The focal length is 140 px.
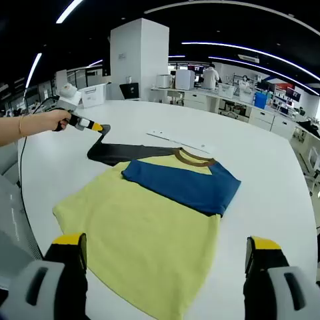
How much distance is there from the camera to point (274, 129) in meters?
1.61

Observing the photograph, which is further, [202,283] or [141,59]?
[141,59]

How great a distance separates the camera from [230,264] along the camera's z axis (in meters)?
0.17

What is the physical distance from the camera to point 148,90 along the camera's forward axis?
9.129 feet

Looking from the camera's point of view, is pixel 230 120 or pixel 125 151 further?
pixel 230 120

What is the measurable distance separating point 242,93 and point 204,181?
2217 mm

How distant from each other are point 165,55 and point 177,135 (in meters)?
3.20

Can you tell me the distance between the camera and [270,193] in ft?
1.00

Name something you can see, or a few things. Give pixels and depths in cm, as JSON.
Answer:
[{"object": "white table", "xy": [265, 173], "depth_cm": 38.2}, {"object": "garment", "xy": [145, 226], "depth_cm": 25.1}]

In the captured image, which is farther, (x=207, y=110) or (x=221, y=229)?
(x=207, y=110)

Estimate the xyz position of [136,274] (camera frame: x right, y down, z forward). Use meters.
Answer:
(-0.041, 0.185, 0.171)

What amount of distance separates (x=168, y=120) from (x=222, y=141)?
0.34 metres

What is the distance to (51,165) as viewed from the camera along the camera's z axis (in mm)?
433

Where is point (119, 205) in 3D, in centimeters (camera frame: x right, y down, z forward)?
(-9.1, 10.1, 29.4)

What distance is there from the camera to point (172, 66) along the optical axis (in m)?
5.51

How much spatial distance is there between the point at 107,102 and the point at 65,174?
4.243ft

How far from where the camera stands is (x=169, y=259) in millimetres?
195

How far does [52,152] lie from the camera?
521 millimetres
